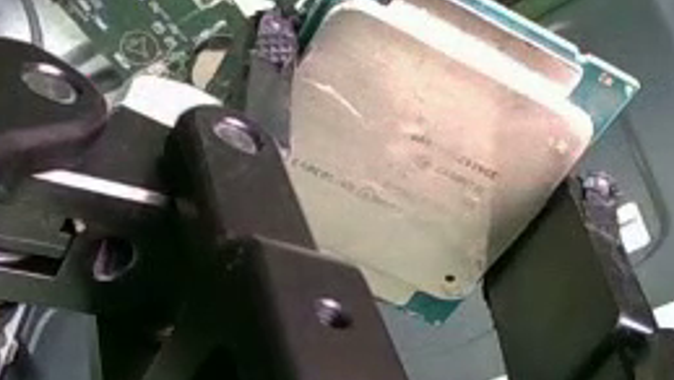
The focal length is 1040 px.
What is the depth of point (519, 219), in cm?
15.5
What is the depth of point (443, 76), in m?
0.142
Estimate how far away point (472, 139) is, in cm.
14.8
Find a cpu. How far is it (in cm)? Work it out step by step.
Location: (433, 160)
Opposite edges: (294, 71), (543, 207)
Apparent size = √((543 - 294)² + (207 - 71)²) = 284 px
True size ≈ 4.2 cm
Depth = focal length · true size / apparent size = 1040 · 4.2 / 284 = 15.4 cm
